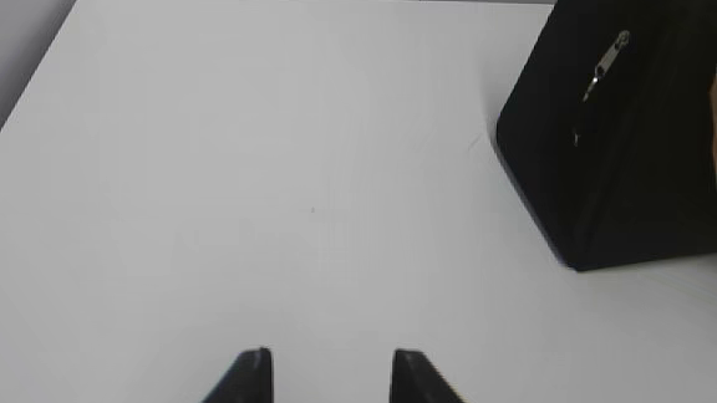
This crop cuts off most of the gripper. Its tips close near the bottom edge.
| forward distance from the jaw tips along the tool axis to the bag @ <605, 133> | 10.9 inches |
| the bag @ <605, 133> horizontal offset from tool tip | Right: 6.8 inches |
